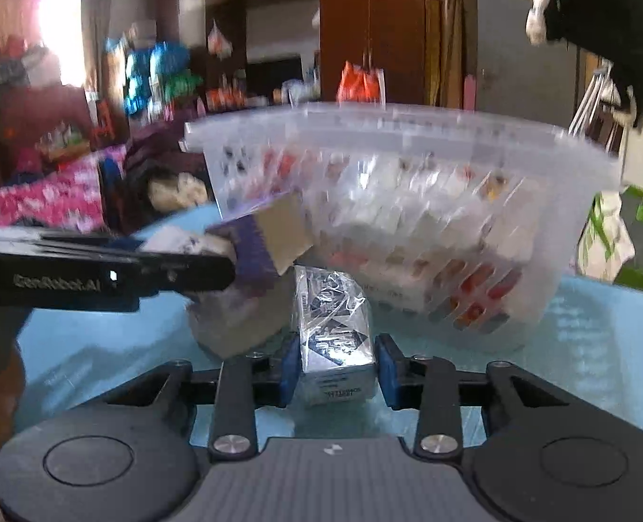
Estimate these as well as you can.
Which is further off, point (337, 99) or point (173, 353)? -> point (337, 99)
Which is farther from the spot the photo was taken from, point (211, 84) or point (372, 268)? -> point (211, 84)
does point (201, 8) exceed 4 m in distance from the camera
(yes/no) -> no
